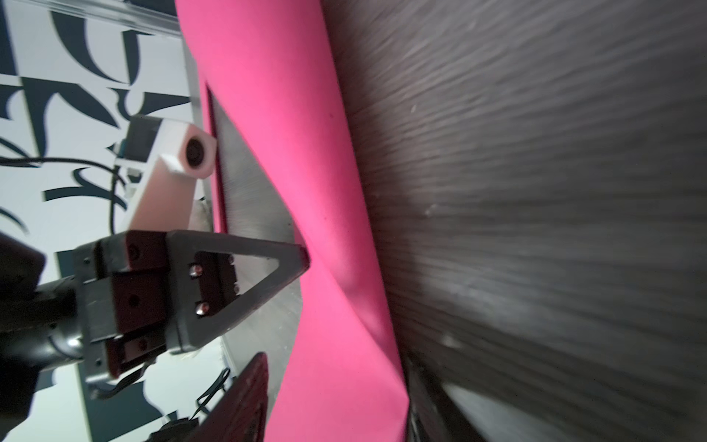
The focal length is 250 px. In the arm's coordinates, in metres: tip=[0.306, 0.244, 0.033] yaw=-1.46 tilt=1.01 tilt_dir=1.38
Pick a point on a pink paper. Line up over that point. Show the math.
Pink paper: pixel (259, 45)
Spot straight below the gripper: (376, 347)
Offset right in the image ≈ -0.037 m
Offset up in the image ≈ 0.112 m
Image right, in the arm's axes = (cos(yaw), sin(yaw)) = (cos(-1.46), sin(-1.46)) = (0.111, -0.994)
Image up, in the arm's axes = (-sin(yaw), cos(yaw)) = (0.994, 0.111)
Move = offset right * image right + offset up * image up = -0.037 * (0.111, -0.994) + 0.112 * (0.994, 0.111) = (0.107, 0.049) m
New position = tip + move = (0.306, 0.244) + (0.107, 0.049) = (0.413, 0.293) m
Distance to move = sqrt(0.107^2 + 0.049^2) = 0.118 m
Lined up already (within 0.02 m)? 0.118 >= 0.02, so no
